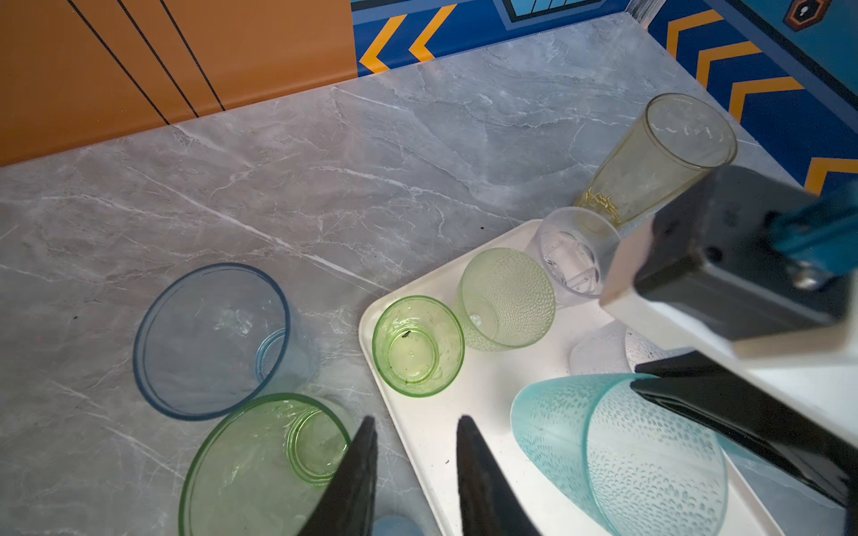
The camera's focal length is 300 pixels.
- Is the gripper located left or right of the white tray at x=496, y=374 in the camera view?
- Left
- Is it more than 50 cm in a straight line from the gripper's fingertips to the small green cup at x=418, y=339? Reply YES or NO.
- NO
